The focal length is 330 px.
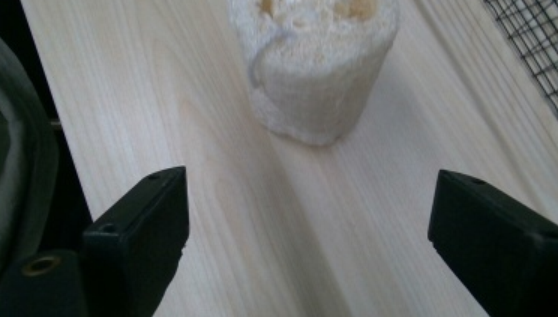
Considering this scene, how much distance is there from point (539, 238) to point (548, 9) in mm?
201

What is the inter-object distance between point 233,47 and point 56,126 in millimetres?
207

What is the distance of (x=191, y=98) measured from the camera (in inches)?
7.36

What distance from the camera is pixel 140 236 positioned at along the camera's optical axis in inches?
2.67

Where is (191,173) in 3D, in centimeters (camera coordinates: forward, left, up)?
(17.8, 4.8, -0.8)

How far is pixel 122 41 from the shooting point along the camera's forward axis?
0.195 m

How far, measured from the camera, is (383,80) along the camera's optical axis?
0.188m

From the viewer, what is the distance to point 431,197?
0.572 feet

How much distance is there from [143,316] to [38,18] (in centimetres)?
21.2

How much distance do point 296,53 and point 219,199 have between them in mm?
99

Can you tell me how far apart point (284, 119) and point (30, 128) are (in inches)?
9.35

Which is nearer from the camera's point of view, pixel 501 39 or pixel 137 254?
pixel 137 254

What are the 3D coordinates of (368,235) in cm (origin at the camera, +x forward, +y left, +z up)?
(17.1, -4.7, -4.0)

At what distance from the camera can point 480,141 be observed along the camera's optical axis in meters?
0.180

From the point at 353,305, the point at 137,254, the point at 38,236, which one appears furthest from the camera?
the point at 38,236

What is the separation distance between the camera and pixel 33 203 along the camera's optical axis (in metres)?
0.255

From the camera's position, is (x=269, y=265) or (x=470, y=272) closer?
(x=470, y=272)

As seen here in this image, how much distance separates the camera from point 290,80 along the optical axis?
105mm

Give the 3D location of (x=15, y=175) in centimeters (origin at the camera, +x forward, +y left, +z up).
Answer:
(24.6, 20.2, -1.3)

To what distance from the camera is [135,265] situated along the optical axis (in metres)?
0.066

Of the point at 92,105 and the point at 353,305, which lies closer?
the point at 353,305

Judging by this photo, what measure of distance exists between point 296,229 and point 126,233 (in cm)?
11.7

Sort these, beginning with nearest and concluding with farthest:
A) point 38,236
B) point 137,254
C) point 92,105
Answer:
point 137,254, point 92,105, point 38,236
